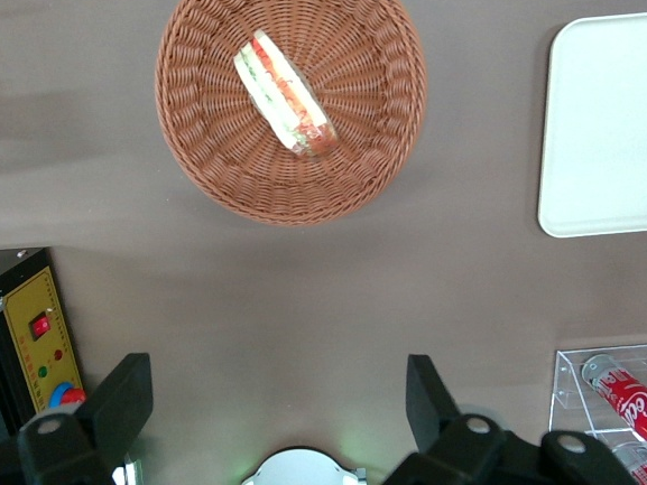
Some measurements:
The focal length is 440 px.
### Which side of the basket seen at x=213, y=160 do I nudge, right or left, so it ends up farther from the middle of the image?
right

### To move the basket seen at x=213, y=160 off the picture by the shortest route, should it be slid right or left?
left

